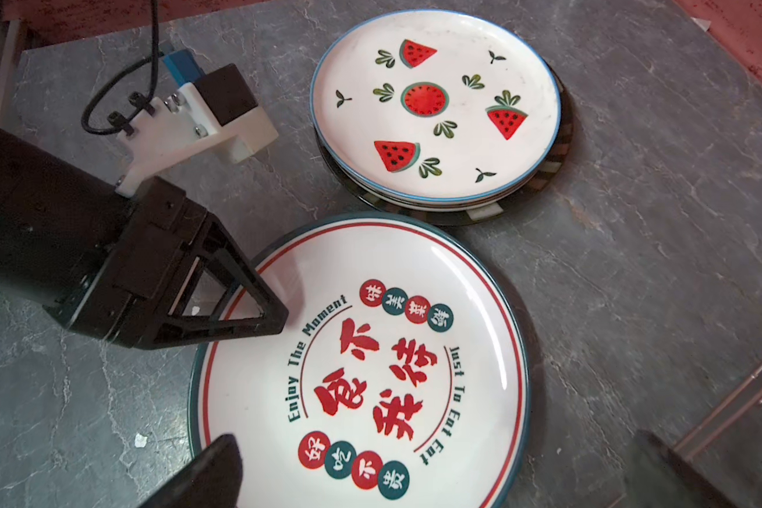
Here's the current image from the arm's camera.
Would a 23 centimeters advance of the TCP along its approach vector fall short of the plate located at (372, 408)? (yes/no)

No.

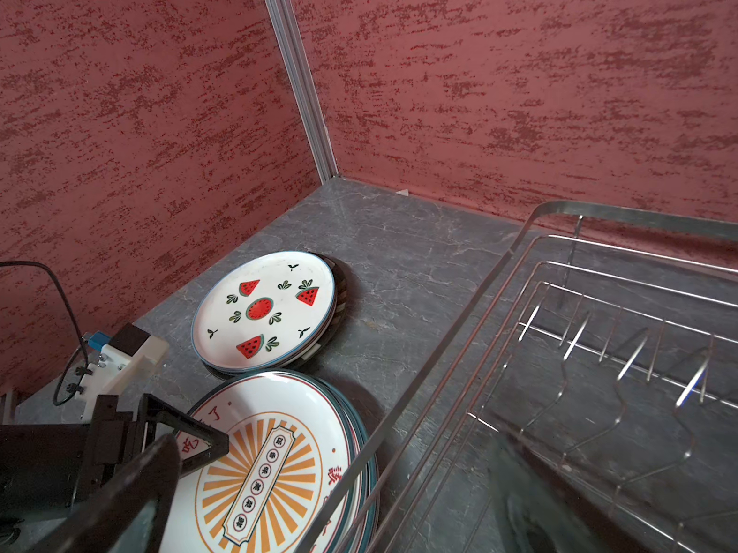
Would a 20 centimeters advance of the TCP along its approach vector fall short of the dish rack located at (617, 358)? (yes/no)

No.

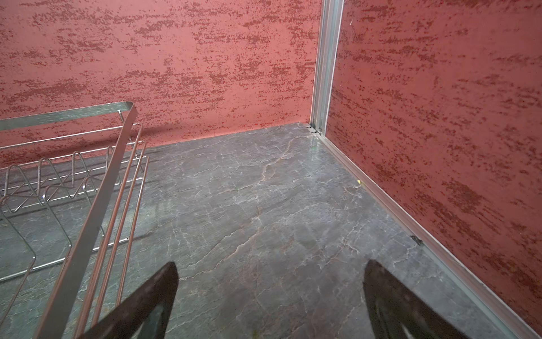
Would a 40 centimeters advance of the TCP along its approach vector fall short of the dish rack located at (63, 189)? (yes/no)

No.

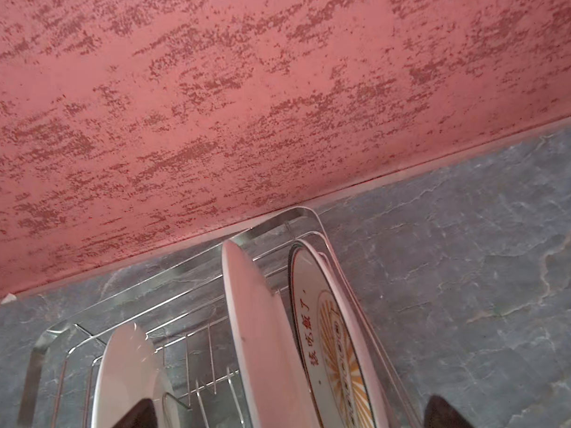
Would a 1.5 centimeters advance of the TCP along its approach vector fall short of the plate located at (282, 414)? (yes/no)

Yes.

